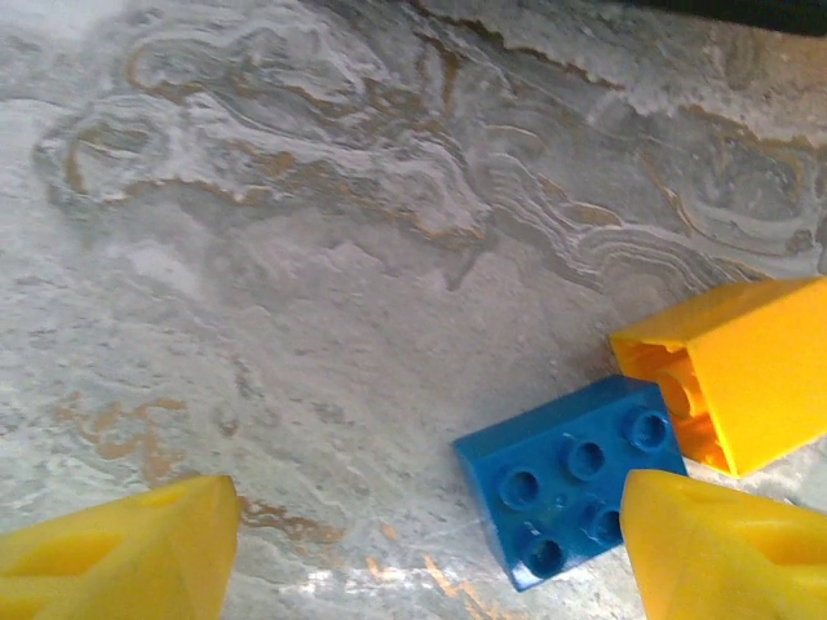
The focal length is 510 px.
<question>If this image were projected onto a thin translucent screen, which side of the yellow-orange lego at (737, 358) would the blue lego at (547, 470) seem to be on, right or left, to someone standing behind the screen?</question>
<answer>right</answer>
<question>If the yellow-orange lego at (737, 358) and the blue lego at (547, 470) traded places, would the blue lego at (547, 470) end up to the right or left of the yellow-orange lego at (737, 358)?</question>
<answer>right</answer>
